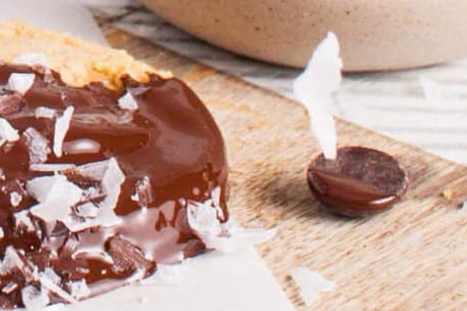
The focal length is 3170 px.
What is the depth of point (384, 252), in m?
0.433
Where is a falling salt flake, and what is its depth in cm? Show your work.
Location: (320, 91)
Edge pixels: (322, 153), (329, 31)
Size in pixels = √((329 − 322)² + (153 − 31)²) = 122 px
Physical size ≈ 1.8 cm
Distance = focal length × physical size ÷ size in pixels = 3170 × 1.8 ÷ 122 = 46.8 cm
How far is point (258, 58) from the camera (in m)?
0.484
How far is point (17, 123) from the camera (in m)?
0.435
